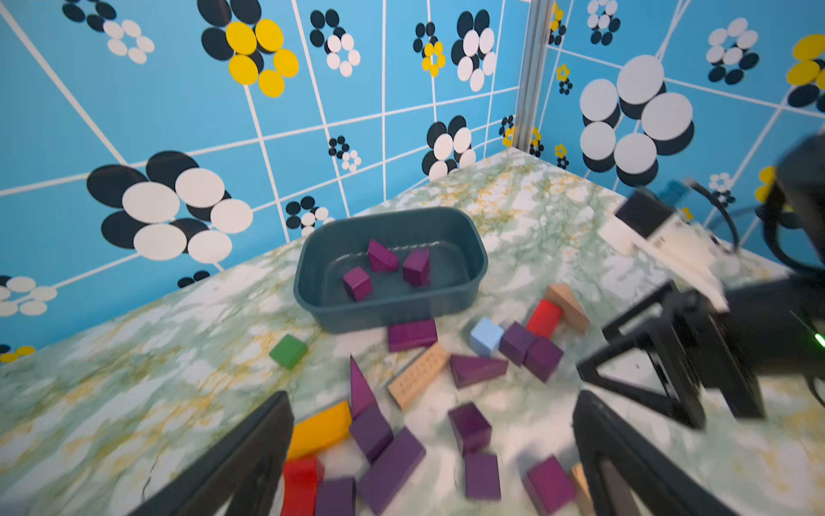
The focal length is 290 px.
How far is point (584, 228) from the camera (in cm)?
51.7
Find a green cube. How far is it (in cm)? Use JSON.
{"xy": [288, 352], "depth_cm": 34.4}
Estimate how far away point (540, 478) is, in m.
0.241
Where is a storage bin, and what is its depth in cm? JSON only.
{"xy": [379, 313], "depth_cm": 35.0}
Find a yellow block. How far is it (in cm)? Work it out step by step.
Position in the image: (319, 428)
Edges: (311, 417), (326, 448)
Apparent size = √((326 - 311)² + (448 - 417)²) = 34 px
True size ≈ 3.2 cm
Depth = focal length × true size / apparent size = 290 × 3.2 / 34 = 27.3 cm
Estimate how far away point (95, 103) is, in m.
0.320
